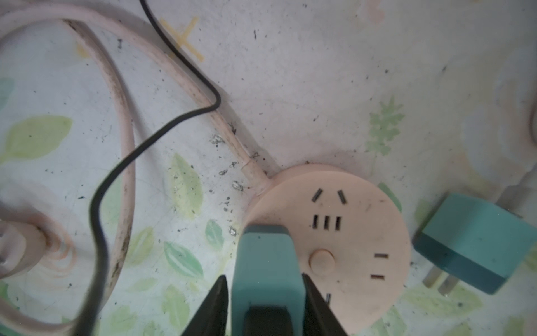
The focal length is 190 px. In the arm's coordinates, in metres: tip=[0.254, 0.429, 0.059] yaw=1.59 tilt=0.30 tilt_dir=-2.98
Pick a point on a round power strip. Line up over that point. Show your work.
Round power strip: pixel (357, 232)
Spot straight below the gripper: (267, 239)
Error right in the image ≈ 0.050 m
Error up in the image ≈ 0.020 m
Image right, in the arm's axes = (cos(yaw), sin(yaw)) = (cos(1.59), sin(1.59)) = (-0.019, 1.000)
Image up, in the arm's axes = (-sin(yaw), cos(yaw)) = (-1.000, -0.019)
Move = error right × image right + error up × image up = 0.050 × (-0.019, 1.000) + 0.020 × (-1.000, -0.019) = (-0.021, 0.050) m
New position = tip + move = (0.254, 0.429) + (-0.021, 0.050) = (0.233, 0.479) m
Distance to move = √((-0.021)² + 0.050²) = 0.054 m
Lined up before the move (within 0.02 m)? 0.054 ≥ 0.02, so no
